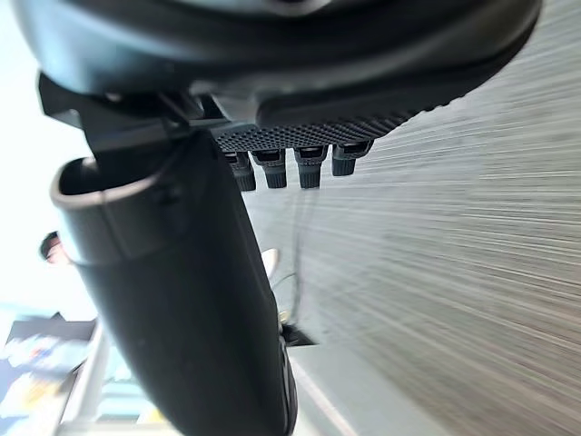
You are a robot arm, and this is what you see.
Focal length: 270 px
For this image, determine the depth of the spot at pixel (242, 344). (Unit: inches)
About 2.4 in.

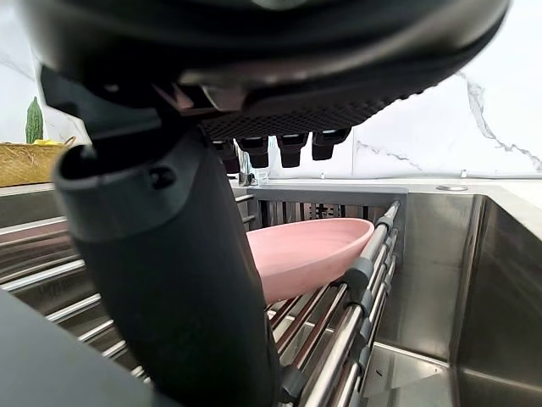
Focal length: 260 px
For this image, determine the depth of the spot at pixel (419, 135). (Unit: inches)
About 14.9 in.

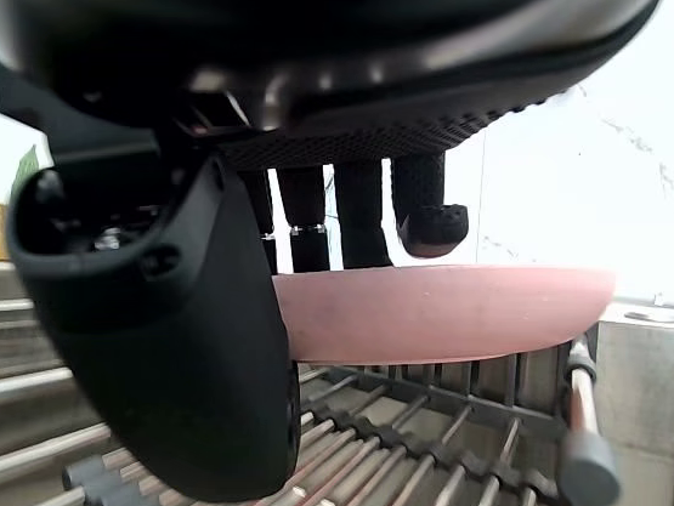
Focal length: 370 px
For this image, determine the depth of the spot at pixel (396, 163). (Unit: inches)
About 4.2 in.

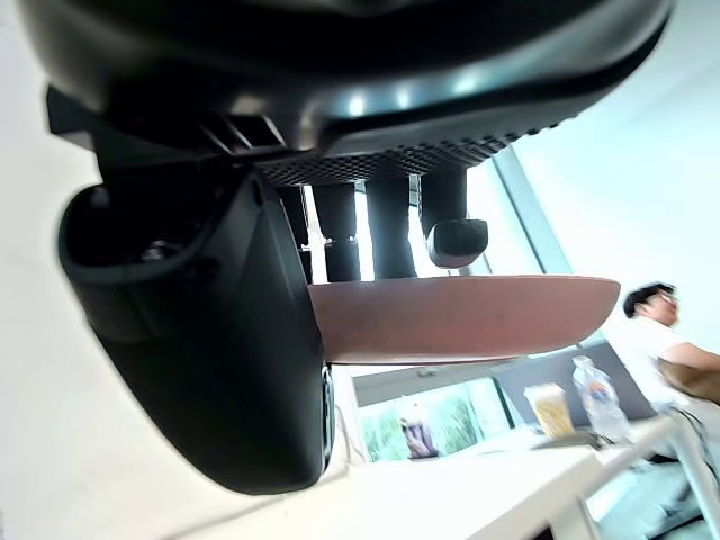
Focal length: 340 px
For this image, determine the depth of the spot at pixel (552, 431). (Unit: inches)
About 30.5 in.

